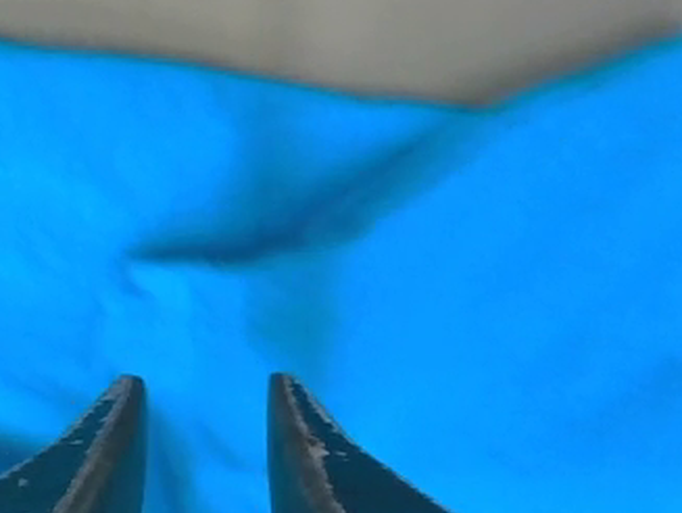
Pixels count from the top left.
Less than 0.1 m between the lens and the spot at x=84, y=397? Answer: No.
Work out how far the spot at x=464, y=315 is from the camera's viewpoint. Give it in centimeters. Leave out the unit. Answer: 20
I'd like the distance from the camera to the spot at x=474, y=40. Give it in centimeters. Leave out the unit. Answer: 19
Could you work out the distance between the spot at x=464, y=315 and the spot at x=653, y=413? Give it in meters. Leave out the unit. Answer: 0.05
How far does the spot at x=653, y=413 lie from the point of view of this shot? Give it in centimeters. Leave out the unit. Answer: 20
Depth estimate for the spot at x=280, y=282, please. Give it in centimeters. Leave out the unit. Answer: 20
